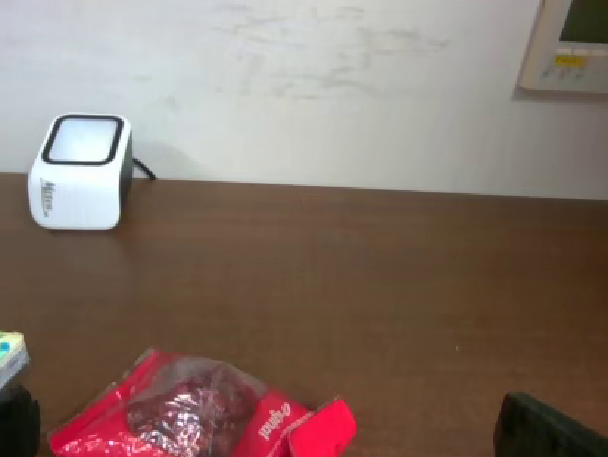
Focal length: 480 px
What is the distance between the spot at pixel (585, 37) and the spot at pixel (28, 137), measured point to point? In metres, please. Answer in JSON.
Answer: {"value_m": 0.666}
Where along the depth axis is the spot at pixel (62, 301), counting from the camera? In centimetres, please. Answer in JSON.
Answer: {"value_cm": 37.7}
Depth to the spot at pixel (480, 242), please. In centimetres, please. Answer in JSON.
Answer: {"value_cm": 54.3}
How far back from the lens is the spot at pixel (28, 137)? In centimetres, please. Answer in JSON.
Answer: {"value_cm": 57.5}
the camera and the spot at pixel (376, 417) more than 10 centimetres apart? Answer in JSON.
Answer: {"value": true}
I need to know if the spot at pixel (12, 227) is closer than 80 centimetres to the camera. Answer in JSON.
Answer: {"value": true}
